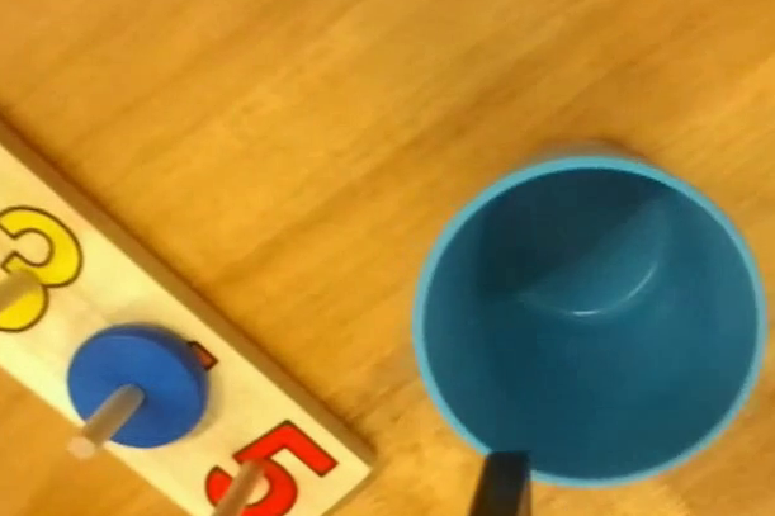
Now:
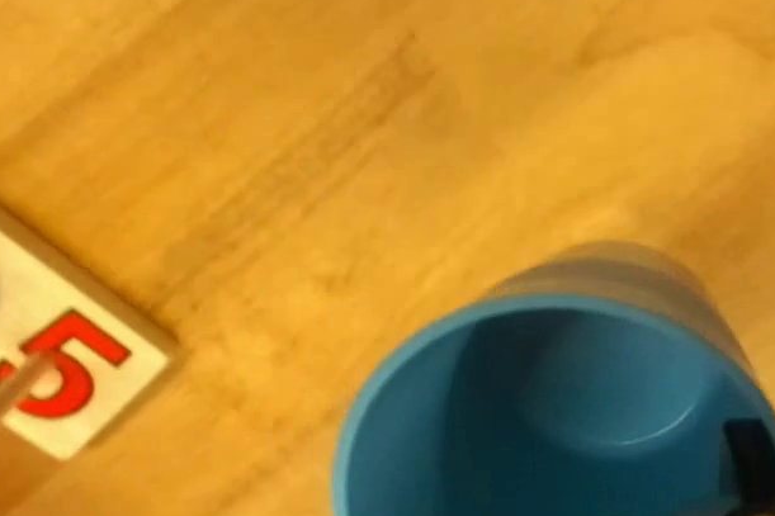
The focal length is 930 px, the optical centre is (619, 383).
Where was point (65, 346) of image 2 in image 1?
[276, 456]
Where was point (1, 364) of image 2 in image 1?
[214, 471]
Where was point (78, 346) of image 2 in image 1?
[288, 456]
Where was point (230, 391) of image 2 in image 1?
[418, 499]
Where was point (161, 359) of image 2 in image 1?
[364, 470]
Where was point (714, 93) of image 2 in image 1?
out of view
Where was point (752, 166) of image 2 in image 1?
out of view
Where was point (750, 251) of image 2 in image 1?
out of view
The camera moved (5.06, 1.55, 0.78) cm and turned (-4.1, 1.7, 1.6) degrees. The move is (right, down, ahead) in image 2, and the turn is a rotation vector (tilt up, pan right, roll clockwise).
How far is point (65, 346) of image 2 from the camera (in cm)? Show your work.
Same point in image 1: (276, 456)
Lens distortion: small
With the camera's turn undone = (276, 456) rotated by (4.1, -1.7, -1.6) degrees = (247, 400)
Parallax in x = 247 - 65 = 182 px
Pixels from centre = 247 - 619 = -372 px
Depth = (focal length * move right - pixels from centre * move ahead) / parallax = (930 * 5.06 - (-372) * 0.78) / 182 = (4705.8 - (-290.16)) / 182 = 4995.96 / 182 = 27.5 cm
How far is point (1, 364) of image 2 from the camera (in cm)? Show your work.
Same point in image 1: (214, 471)
Lens distortion: small
With the camera's turn undone = (214, 471) rotated by (4.1, -1.7, -1.6) degrees = (184, 417)
Parallax in x = 184 - 1 = 183 px
Pixels from centre = 184 - 619 = -435 px
Depth = (focal length * move right - pixels from centre * move ahead) / parallax = (930 * 5.06 - (-435) * 0.78) / 183 = (4705.8 - (-339.3)) / 183 = 5045.1 / 183 = 27.6 cm
